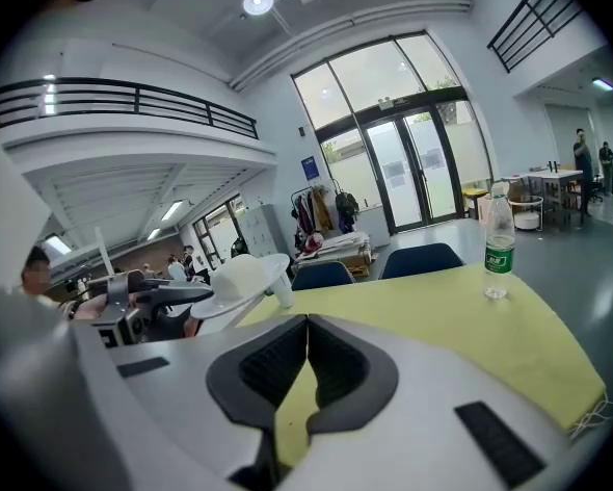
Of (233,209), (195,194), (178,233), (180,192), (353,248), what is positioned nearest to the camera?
(353,248)

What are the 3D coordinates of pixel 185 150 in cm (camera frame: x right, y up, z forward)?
(-157.1, 121.4, 154.5)

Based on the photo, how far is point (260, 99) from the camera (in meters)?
2.94

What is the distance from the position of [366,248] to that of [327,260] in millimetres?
607

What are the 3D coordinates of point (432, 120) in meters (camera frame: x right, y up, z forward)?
(2.451, 2.432, 2.026)

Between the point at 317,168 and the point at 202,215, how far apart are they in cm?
436.0

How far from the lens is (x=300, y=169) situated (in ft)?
10.42

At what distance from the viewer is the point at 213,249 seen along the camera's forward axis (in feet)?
16.98

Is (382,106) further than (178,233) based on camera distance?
No

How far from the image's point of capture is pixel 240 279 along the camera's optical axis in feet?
0.63

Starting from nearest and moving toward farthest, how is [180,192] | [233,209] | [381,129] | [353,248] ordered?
[353,248] → [381,129] → [180,192] → [233,209]

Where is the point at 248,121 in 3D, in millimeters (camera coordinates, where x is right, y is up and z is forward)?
(-1386, 2936, 3018)

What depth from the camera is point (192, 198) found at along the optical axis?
3812mm

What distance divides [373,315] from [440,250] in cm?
43.6

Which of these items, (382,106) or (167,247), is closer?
(382,106)

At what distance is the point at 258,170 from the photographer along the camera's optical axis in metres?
3.51

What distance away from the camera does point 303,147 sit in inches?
118.26

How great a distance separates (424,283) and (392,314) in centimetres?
20.4

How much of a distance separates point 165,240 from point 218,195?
110.10 inches

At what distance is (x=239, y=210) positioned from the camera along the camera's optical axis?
4410 mm

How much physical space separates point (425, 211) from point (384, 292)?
3099 millimetres

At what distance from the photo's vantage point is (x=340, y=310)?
22.98 inches
